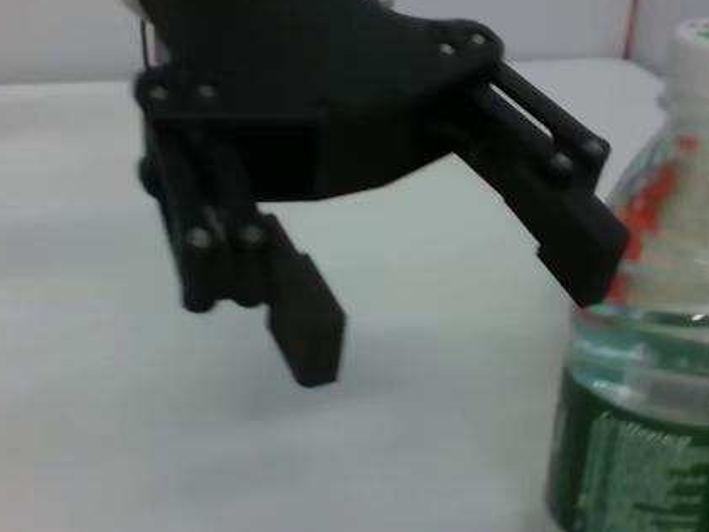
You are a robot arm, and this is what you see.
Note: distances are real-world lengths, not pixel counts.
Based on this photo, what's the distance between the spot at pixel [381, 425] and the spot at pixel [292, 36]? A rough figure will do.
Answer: about 0.20 m
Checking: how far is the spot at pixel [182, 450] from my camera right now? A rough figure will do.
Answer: about 0.38 m
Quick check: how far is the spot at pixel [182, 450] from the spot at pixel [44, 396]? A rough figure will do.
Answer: about 0.07 m
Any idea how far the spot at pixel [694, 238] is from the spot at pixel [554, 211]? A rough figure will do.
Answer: about 0.05 m
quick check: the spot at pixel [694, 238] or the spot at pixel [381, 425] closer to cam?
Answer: the spot at pixel [694, 238]
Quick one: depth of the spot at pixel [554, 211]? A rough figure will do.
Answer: about 0.23 m
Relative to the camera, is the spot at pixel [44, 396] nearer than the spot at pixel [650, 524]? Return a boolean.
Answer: false
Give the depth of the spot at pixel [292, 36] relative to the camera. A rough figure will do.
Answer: about 0.24 m
